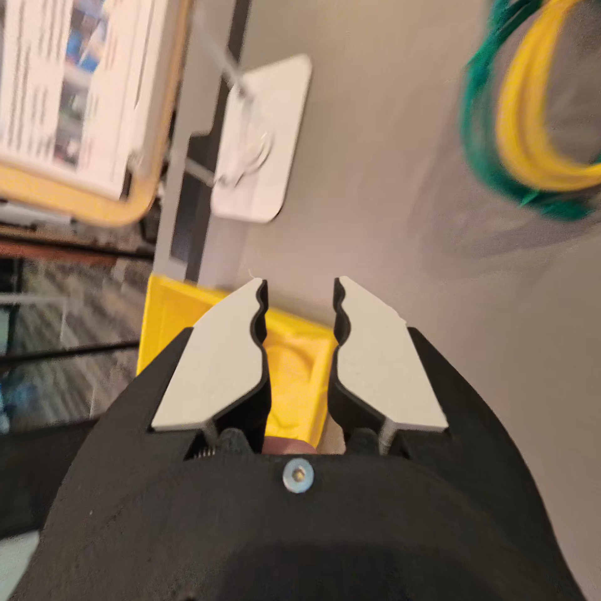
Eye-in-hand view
1. The spot at pixel (351, 124) — depth (centimetres)? Tell me briefly.
30.8 centimetres.
2. What is the depth value of the spot at pixel (29, 332) (centimetres)? Tell me briefly.
Roughly 432.8 centimetres.
3. Is it more than 20 centimetres from the camera to the spot at pixel (256, 33)?
yes
4. i need the depth for the spot at pixel (132, 365)
Use centimetres. Tell me briefly.
It's roughly 215.5 centimetres from the lens.
5. How far is the spot at pixel (181, 99) from the spot at pixel (270, 269) (centimetres)? Tell me briefly.
approx 44.4 centimetres
6. Which would the camera see as farther away: the spot at pixel (270, 269) or the spot at pixel (456, 136)? Tell me briefly.
The spot at pixel (270, 269), by depth.
7. Find the depth of the spot at pixel (181, 99). Use centimetres. Tell me briefly.
It's about 52.3 centimetres away.
